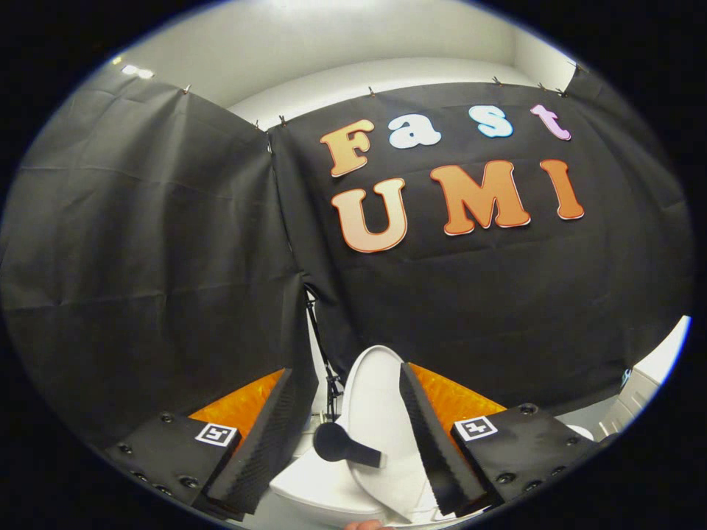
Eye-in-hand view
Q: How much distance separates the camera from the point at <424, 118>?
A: 94.9 cm
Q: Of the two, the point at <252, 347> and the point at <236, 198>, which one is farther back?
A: the point at <236, 198>
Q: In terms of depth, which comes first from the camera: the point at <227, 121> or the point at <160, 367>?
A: the point at <160, 367>
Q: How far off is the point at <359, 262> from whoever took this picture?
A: 111.7 cm
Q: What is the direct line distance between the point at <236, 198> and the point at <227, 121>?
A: 52.3 cm
